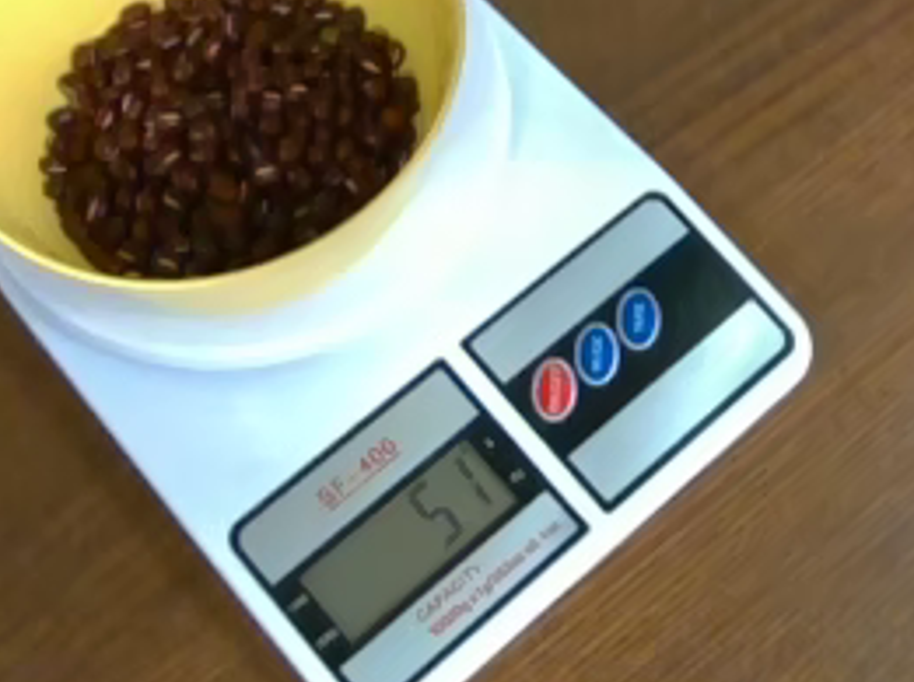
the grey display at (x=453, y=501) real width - 0.8 inches.
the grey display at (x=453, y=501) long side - 2.0 inches.
